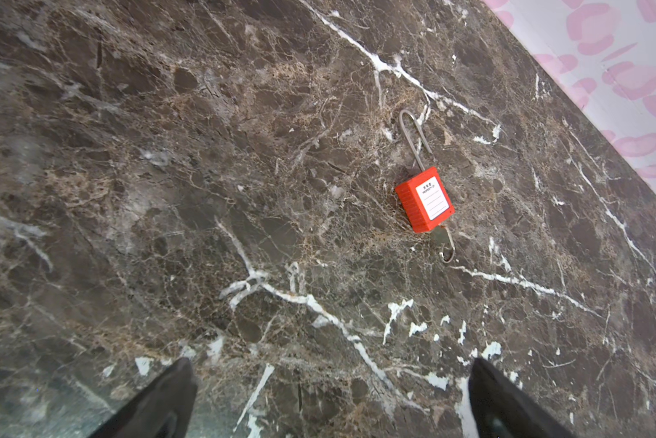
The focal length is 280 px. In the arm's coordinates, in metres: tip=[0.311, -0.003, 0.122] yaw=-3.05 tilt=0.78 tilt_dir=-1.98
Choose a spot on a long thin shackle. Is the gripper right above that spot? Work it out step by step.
Long thin shackle: pixel (414, 135)
Going straight down, the gripper lands at: (253, 323)
Offset right in the image ≈ 0.151 m
Offset up in the image ≈ 0.159 m
Image right, in the arm's axes = (cos(yaw), sin(yaw)) = (cos(-3.05), sin(-3.05)) = (-0.996, -0.091)
Image up, in the arm's axes = (-sin(yaw), cos(yaw)) = (0.091, -0.996)
Move = offset right × image right + offset up × image up = 0.151 × (-0.996, -0.091) + 0.159 × (0.091, -0.996) = (-0.136, -0.172) m
Target = tip + move = (0.311, -0.003) + (-0.136, -0.172) = (0.175, -0.175) m
Length of the move = √((-0.136)² + (-0.172)²) = 0.219 m
Lined up (within 0.02 m)? 0.219 ≥ 0.02, so no
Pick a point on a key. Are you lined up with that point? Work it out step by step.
Key: pixel (445, 245)
Going straight down, the gripper lands at: (253, 323)
Offset right in the image ≈ 0.182 m
Offset up in the image ≈ 0.057 m
Image right, in the arm's axes = (cos(yaw), sin(yaw)) = (cos(-3.05), sin(-3.05)) = (-0.996, -0.091)
Image up, in the arm's axes = (-sin(yaw), cos(yaw)) = (0.091, -0.996)
Move = offset right × image right + offset up × image up = 0.182 × (-0.996, -0.091) + 0.057 × (0.091, -0.996) = (-0.176, -0.073) m
Target = tip + move = (0.311, -0.003) + (-0.176, -0.073) = (0.135, -0.076) m
Length of the move = √((-0.176)² + (-0.073)²) = 0.191 m
Lined up (within 0.02 m)? 0.191 ≥ 0.02, so no
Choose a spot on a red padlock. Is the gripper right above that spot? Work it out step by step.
Red padlock: pixel (424, 199)
Going straight down, the gripper lands at: (253, 323)
Offset right in the image ≈ 0.139 m
Offset up in the image ≈ 0.091 m
Image right, in the arm's axes = (cos(yaw), sin(yaw)) = (cos(-3.05), sin(-3.05)) = (-0.996, -0.091)
Image up, in the arm's axes = (-sin(yaw), cos(yaw)) = (0.091, -0.996)
Move = offset right × image right + offset up × image up = 0.139 × (-0.996, -0.091) + 0.091 × (0.091, -0.996) = (-0.130, -0.103) m
Target = tip + move = (0.311, -0.003) + (-0.130, -0.103) = (0.181, -0.106) m
Length of the move = √((-0.130)² + (-0.103)²) = 0.166 m
Lined up (within 0.02 m)? 0.166 ≥ 0.02, so no
